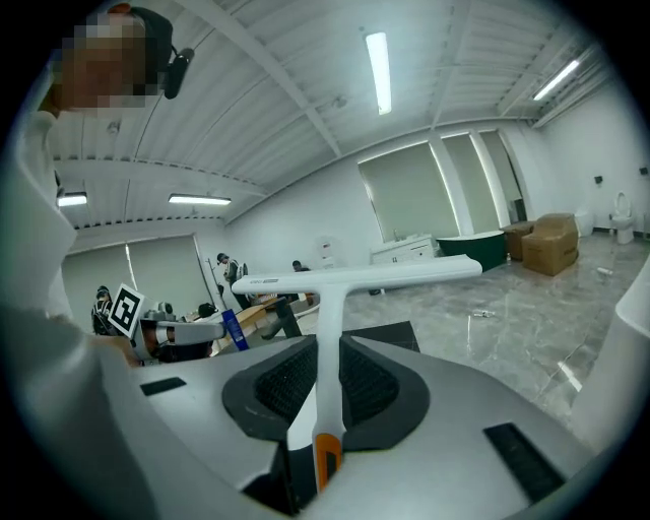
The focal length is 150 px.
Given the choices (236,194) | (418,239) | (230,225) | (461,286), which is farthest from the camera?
(230,225)

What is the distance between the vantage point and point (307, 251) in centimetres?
342.3

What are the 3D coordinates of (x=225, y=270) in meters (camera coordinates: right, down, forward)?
(-2.229, 0.212, 2.946)

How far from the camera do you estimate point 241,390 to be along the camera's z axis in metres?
0.06

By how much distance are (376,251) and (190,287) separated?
4.37 m

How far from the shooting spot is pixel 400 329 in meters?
0.44

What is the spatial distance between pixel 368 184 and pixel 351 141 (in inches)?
35.04

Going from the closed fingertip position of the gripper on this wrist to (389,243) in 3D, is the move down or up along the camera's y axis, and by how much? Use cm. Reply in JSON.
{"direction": "up", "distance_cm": 39.4}

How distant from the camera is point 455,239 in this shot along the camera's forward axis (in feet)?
6.85

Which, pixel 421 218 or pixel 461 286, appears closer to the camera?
pixel 461 286

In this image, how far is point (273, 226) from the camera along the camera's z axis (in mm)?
3587

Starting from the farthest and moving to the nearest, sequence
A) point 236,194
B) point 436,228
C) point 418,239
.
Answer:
1. point 236,194
2. point 436,228
3. point 418,239

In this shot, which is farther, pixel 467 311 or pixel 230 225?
pixel 230 225

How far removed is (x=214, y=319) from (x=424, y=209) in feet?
17.09

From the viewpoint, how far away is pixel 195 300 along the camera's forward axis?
3.09 m

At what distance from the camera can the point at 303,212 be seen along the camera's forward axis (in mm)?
3297

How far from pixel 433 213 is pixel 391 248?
1.21 m

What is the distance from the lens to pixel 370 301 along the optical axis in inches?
97.39

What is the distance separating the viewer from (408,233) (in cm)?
275.2

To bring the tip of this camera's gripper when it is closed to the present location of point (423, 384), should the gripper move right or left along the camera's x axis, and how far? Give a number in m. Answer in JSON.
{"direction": "right", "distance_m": 0.057}

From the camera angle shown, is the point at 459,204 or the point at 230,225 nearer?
the point at 459,204

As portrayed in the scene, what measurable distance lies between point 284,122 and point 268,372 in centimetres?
255.0

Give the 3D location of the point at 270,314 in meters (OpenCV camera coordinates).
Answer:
(-1.296, 1.188, 3.178)

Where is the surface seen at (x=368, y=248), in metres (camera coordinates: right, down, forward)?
(0.783, -0.252, 3.011)

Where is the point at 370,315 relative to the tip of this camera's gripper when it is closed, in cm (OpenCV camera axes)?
(58.2, 71.2, 193.8)

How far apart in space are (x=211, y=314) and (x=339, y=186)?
422.0cm

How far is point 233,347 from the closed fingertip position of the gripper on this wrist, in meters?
0.76
